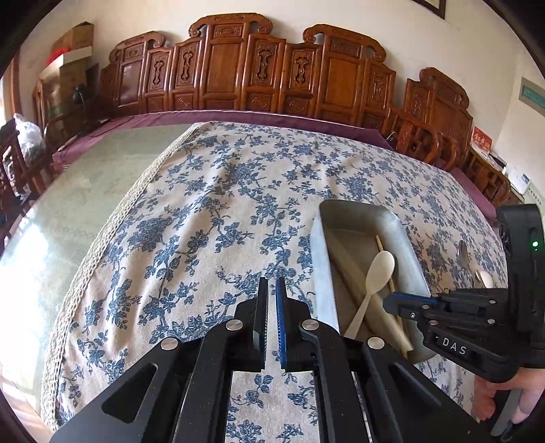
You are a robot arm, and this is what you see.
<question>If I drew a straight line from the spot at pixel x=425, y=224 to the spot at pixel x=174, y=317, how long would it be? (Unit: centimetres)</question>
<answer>45.9</answer>
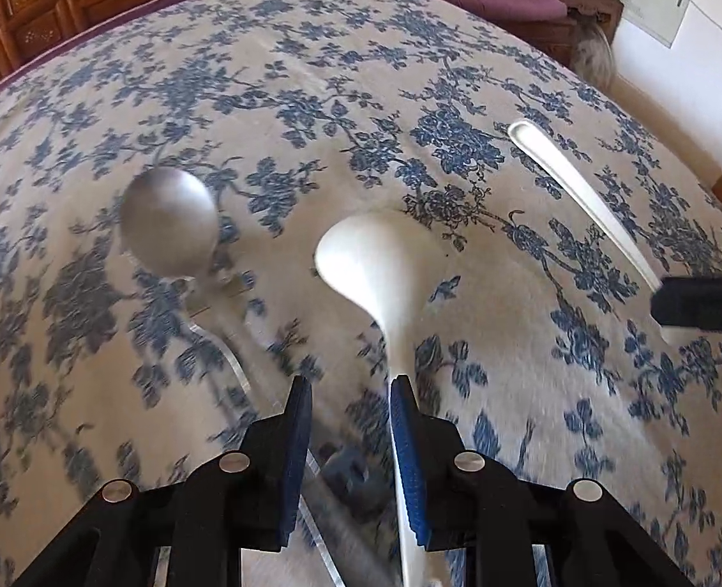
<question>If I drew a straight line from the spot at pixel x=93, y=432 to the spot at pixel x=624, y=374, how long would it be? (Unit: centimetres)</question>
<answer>23.3</answer>
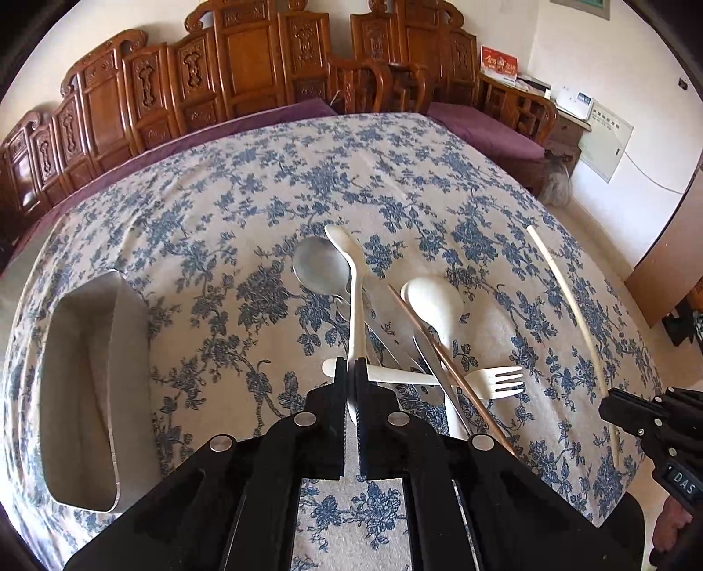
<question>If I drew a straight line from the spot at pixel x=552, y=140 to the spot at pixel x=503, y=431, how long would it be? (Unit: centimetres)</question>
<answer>148.1</answer>
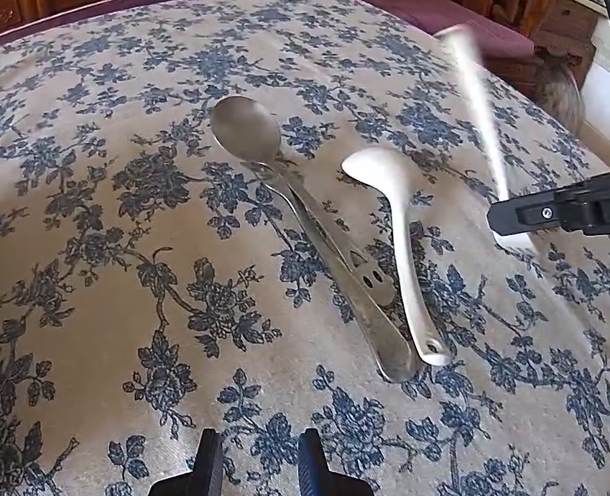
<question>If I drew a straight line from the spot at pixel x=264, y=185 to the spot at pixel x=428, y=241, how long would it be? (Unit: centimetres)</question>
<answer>10.6</answer>
